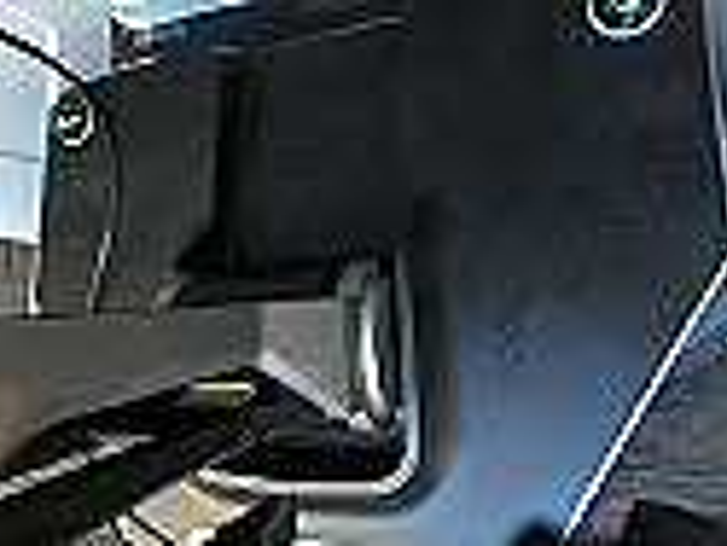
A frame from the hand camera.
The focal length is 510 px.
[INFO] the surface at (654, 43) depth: 37 cm
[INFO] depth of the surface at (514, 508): 36 cm
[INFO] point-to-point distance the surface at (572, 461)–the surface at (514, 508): 5 cm
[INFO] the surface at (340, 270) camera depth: 36 cm
